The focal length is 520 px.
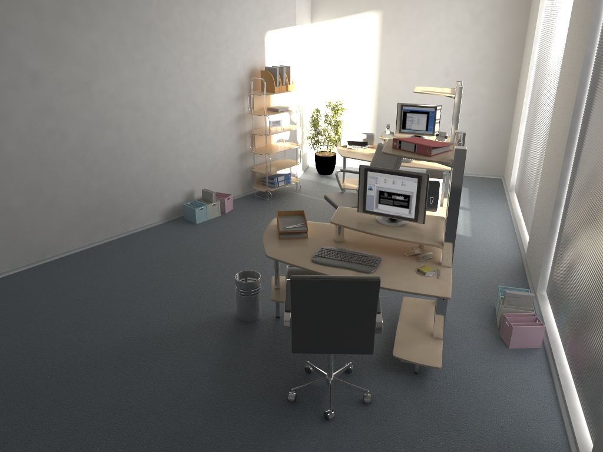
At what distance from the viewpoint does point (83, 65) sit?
16.6 feet

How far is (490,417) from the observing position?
3.29 m

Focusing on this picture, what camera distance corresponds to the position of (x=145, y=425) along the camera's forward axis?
10.6 ft

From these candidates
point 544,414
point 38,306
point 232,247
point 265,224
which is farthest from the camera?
point 265,224

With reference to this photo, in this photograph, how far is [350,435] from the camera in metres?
3.16

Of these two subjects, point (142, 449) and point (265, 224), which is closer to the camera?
point (142, 449)

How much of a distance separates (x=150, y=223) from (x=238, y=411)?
10.9ft

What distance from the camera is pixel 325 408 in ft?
11.0

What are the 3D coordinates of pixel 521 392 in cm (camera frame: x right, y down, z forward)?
(148, 112, 350)

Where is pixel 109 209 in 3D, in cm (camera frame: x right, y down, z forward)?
(-209, -18, 568)

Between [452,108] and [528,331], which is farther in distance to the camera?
[452,108]

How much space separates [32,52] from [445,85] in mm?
5357

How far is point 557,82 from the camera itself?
5057 mm

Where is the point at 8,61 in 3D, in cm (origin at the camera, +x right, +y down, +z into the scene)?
(-257, -144, 457)

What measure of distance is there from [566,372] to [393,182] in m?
1.78

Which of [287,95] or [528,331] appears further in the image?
[287,95]

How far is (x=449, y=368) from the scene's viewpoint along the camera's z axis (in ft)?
12.3

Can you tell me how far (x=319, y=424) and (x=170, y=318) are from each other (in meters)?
1.69

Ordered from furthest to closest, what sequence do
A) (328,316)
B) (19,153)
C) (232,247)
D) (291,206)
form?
(291,206) > (232,247) > (19,153) > (328,316)

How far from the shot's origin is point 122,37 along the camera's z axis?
528 centimetres

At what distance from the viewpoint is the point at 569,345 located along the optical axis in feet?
12.0

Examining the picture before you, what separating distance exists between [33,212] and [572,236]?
4783 millimetres

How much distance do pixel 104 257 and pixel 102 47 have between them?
210cm
